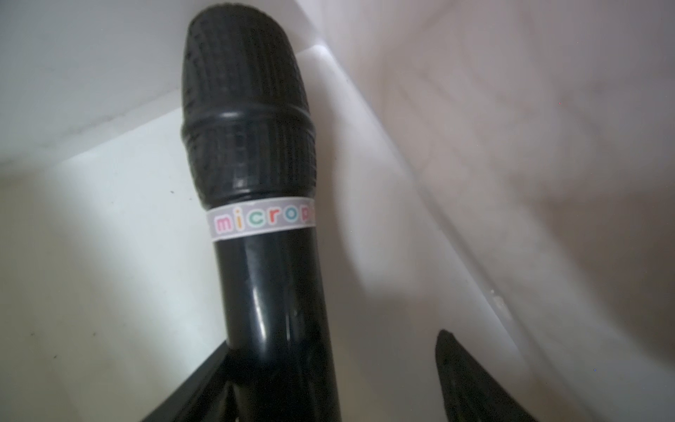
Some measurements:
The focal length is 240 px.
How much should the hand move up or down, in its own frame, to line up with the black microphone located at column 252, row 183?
6.1 cm up
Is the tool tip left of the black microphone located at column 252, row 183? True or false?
false
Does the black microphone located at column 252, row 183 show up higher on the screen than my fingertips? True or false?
true
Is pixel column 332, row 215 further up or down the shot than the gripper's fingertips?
up
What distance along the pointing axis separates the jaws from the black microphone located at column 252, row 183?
approximately 0.8 cm
